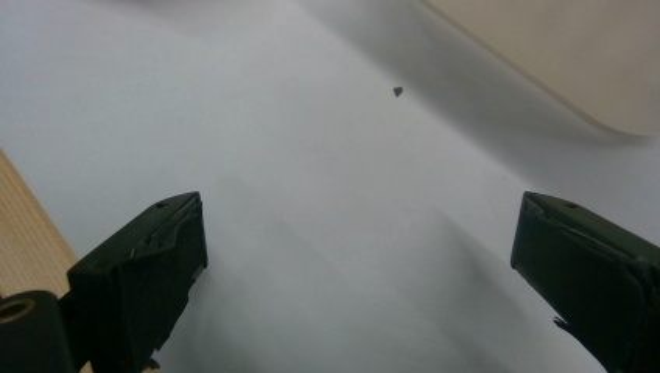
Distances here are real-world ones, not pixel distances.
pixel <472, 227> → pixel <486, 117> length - 4.7 cm
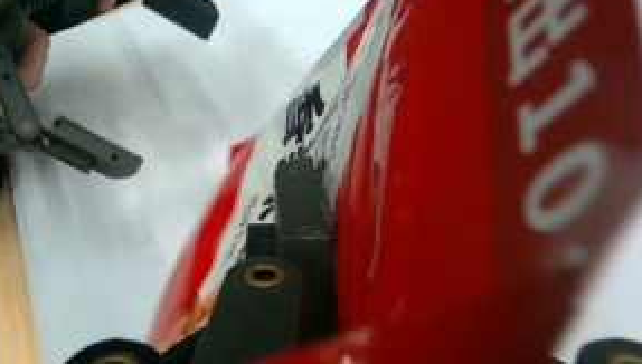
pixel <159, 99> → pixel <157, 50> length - 4.7 cm
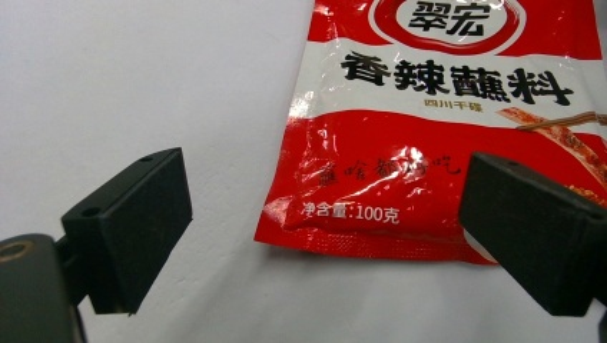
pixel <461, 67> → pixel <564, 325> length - 12.0 cm
